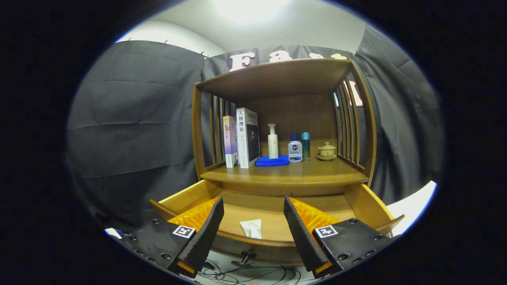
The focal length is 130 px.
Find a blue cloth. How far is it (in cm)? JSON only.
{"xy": [264, 161], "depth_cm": 52.2}
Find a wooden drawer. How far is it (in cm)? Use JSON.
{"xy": [356, 203], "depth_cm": 25.5}
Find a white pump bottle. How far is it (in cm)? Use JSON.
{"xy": [271, 137], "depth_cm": 57.2}
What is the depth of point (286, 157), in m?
0.541
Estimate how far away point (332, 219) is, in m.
0.079
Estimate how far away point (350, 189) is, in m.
0.319
